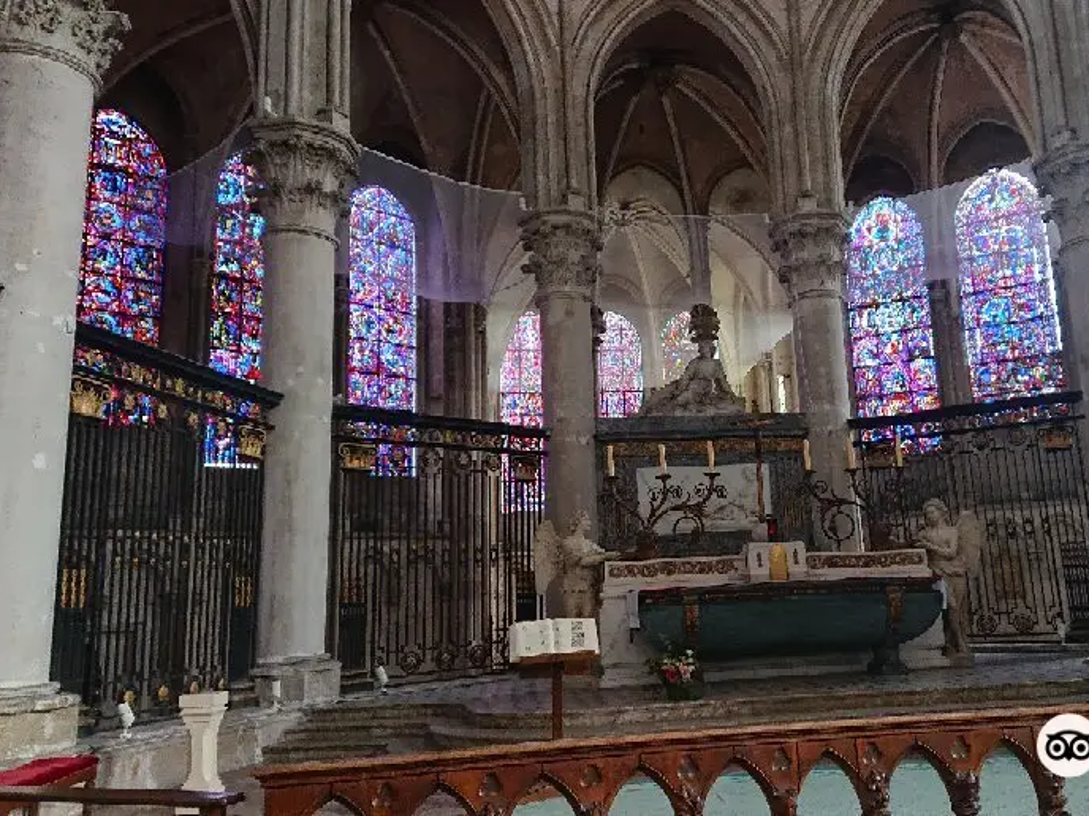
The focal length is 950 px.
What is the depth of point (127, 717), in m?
6.979
